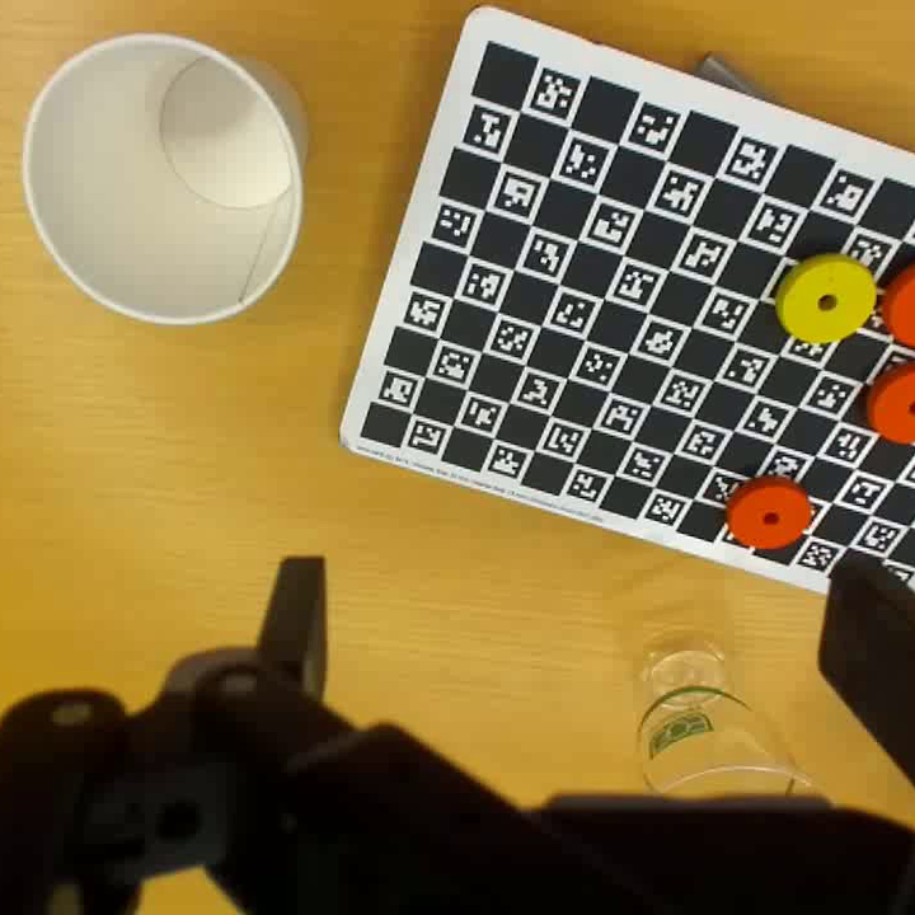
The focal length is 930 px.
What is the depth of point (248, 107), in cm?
37.6
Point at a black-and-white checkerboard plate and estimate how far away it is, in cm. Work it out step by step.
Pixel: (587, 379)
Endpoints: (692, 552), (833, 128)
Apparent size = √((833 - 692)² + (552 - 128)²) = 447 px
Physical size ≈ 20.1 cm
Distance = focal length · physical size / apparent size = 930 · 20.1 / 447 = 41.8 cm
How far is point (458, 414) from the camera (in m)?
0.430
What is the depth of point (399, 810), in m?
0.086
